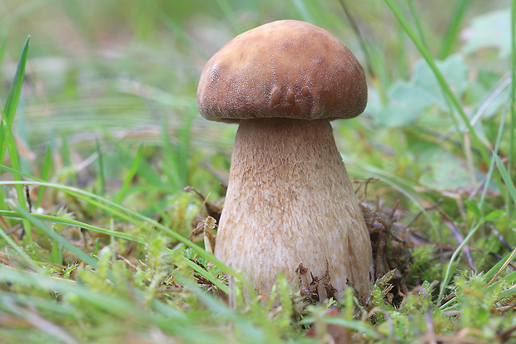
distance camera the brown mushroom cap
Measure in inches.
Roughly 8.7 inches.
I'd like to know which is nearer the camera: the mushroom near 290,160 or the green leaf near 404,106.
The mushroom is in front.
I want to know how far the broad green leaf near 449,74 is from the camera. Measure in inches.
Around 13.9 inches.
Find the depth of the spot at pixel 259,185. Measure in inches.
I'd say 9.9 inches.
What depth does the camera see the spot at pixel 235,286 at? Measure in inches.
About 8.3 inches.
How much distance separates the camera from the spot at pixel 251,228? Measure in inches.
Its depth is about 9.8 inches.
